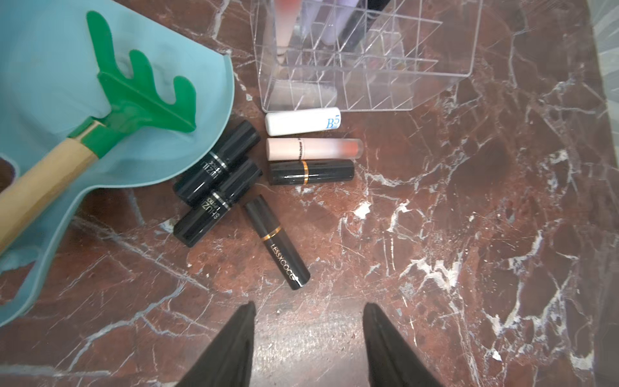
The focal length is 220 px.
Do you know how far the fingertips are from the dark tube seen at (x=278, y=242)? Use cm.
8 centimetres
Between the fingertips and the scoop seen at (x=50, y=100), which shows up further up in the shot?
The scoop seen at (x=50, y=100)
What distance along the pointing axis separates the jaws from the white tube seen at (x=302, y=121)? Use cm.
14 centimetres
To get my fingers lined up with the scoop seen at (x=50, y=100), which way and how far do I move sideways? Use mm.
Left by 178 millimetres
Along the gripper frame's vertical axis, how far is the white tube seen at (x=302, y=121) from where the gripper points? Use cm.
Up by 5 centimetres
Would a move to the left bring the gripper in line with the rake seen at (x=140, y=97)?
Yes
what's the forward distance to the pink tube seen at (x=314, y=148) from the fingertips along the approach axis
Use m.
0.13 metres
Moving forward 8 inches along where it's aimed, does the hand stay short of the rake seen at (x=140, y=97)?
No
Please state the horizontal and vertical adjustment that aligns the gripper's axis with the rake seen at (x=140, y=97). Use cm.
Left by 12 centimetres and up by 7 centimetres
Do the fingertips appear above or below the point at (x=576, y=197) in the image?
Below
